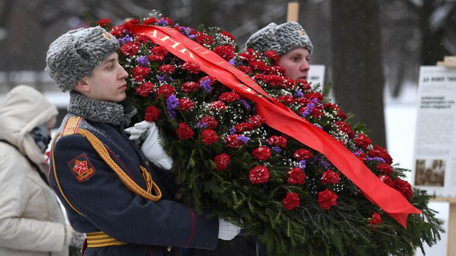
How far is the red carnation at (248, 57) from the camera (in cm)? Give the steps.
Endpoints: (240, 59), (255, 57)
Real span ≈ 8.5 cm
Span in the image = √((255 − 240)² + (59 − 57)²) = 15 px
Focal length ≈ 1120 px
Distance from the camera = focal length × real span / span in the image = 1120 × 8.5 / 15 = 634.7 cm
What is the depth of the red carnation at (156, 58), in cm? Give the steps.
Endpoints: (147, 57), (163, 58)
Real span ≈ 7.7 cm
Span in the image = √((163 − 147)² + (58 − 57)²) = 16 px
Distance from the camera = focal length × real span / span in the image = 1120 × 7.7 / 16 = 539.0 cm
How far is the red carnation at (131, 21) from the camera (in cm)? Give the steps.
Endpoints: (124, 20), (139, 21)
Real span ≈ 8.1 cm
Span in the image = √((139 − 124)² + (21 − 20)²) = 15 px
Distance from the camera = focal length × real span / span in the image = 1120 × 8.1 / 15 = 604.8 cm
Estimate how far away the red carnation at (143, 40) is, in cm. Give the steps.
Endpoints: (135, 38), (150, 41)
Real span ≈ 7.9 cm
Span in the image = √((150 − 135)² + (41 − 38)²) = 15 px
Distance from the camera = focal length × real span / span in the image = 1120 × 7.9 / 15 = 589.9 cm
